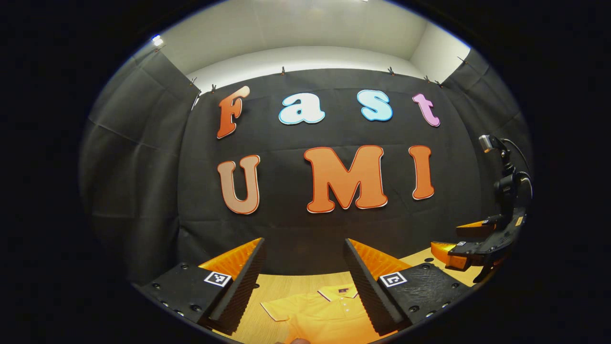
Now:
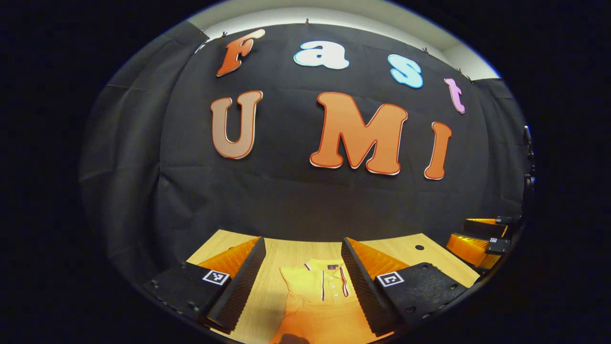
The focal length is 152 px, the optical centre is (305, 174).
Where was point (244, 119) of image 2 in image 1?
[248, 180]
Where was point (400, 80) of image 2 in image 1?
[371, 118]
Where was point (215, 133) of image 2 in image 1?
[225, 193]
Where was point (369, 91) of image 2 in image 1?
[346, 138]
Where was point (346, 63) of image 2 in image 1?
[322, 114]
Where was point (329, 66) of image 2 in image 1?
[308, 121]
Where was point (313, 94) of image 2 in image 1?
[300, 152]
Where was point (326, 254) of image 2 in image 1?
[337, 282]
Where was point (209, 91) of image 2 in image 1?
[213, 153]
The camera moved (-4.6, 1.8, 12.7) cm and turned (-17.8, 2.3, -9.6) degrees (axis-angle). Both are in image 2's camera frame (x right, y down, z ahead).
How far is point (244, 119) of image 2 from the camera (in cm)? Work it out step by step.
Match in image 1: (248, 180)
Lens distortion: too large to triangulate
Depth ≈ 56.4 cm
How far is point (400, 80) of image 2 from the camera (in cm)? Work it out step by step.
Match in image 1: (371, 118)
Lens distortion: too large to triangulate
Depth ≈ 48.3 cm
